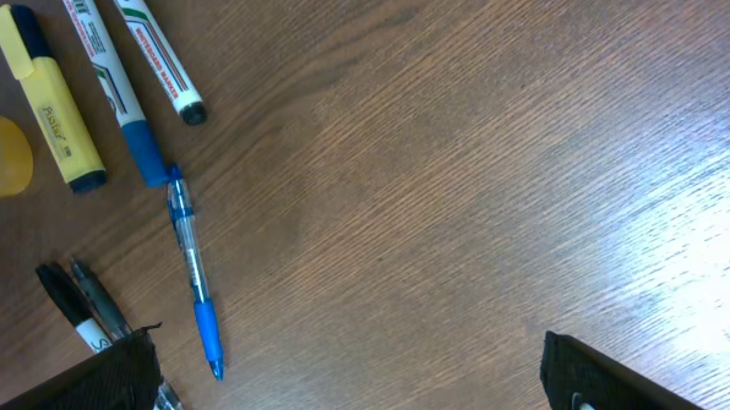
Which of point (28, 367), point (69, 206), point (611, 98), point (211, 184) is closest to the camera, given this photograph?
point (611, 98)

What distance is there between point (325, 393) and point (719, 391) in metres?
0.219

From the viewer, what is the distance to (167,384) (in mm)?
274

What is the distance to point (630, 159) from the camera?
0.202 m

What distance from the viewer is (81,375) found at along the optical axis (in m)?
0.068

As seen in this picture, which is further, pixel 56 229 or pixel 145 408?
pixel 56 229

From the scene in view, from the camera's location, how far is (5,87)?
0.259 meters

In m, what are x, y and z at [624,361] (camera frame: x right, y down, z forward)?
(0.142, 0.086, 0.220)

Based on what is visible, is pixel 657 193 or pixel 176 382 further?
pixel 176 382

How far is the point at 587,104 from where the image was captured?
0.201 meters

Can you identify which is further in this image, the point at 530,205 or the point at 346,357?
the point at 346,357

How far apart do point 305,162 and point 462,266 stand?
108 mm

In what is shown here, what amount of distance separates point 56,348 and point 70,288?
0.058m

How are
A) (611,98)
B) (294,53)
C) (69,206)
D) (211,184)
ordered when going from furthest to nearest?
(69,206)
(211,184)
(294,53)
(611,98)

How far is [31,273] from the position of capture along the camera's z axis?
0.282m

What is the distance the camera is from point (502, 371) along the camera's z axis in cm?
23.2

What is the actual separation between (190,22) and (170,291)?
171 mm

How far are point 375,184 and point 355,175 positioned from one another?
1.2cm

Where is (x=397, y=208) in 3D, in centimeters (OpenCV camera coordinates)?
(1.8, 0.2, 22.7)

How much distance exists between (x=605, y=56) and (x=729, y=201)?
0.093 m

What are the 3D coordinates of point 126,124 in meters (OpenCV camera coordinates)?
(-0.142, -0.048, 0.232)

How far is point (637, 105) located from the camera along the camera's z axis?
19.8cm

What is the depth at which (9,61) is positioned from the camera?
0.236m
